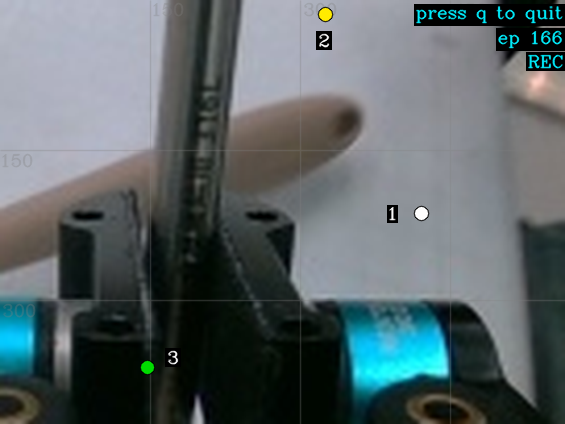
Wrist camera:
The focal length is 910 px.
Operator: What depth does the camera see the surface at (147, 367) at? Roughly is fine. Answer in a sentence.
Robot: The z-distance from the camera to the surface at (147, 367) is 84 mm.
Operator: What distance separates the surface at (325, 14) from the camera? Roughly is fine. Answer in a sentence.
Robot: In this image, the depth of the surface at (325, 14) is roughly 335 mm.
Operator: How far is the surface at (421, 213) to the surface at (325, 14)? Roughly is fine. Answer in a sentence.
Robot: The real-world distance between the surface at (421, 213) and the surface at (325, 14) is approximately 86 mm.
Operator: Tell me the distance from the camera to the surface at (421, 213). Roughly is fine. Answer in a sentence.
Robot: From the lens, the surface at (421, 213) is about 296 mm away.
